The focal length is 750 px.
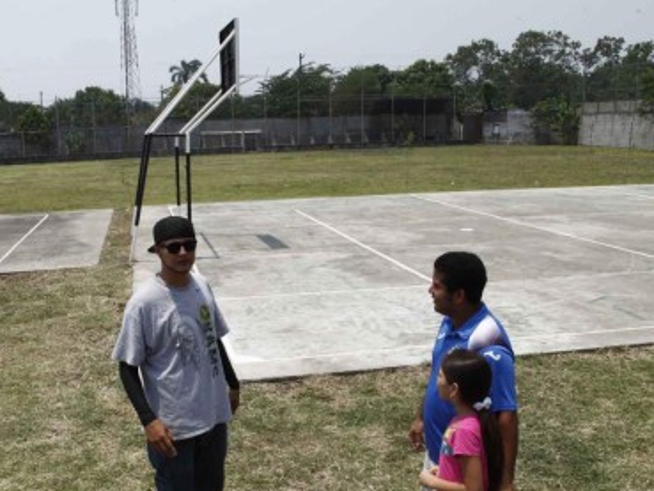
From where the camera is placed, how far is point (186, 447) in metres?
3.19

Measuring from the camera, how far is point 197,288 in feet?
10.9

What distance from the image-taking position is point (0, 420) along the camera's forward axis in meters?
5.19

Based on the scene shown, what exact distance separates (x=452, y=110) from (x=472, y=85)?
24801 millimetres

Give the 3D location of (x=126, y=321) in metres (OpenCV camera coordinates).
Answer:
(-0.84, 0.32, 3.08)

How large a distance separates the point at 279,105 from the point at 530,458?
48396 millimetres

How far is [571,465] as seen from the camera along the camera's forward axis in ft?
15.2

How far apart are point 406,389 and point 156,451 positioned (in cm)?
297

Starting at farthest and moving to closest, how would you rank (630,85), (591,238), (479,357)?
(630,85) → (591,238) → (479,357)

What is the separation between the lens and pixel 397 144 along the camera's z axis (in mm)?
51458

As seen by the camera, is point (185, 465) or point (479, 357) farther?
point (185, 465)

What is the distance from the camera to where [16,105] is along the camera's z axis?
49.3 m

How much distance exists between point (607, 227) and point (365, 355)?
7924 mm

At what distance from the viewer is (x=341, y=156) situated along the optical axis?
133 feet

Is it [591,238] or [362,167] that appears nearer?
[591,238]

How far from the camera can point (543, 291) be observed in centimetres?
854

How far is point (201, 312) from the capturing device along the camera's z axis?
3.23 m

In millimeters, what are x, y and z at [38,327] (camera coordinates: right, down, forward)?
(-2993, 841, 7502)

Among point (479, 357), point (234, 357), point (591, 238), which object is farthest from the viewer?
point (591, 238)

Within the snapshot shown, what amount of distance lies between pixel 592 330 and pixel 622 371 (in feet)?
3.25

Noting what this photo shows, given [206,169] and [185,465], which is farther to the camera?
[206,169]

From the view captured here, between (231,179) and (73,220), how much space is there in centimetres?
1109

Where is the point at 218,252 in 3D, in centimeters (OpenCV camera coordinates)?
(-164, 11, 1129)
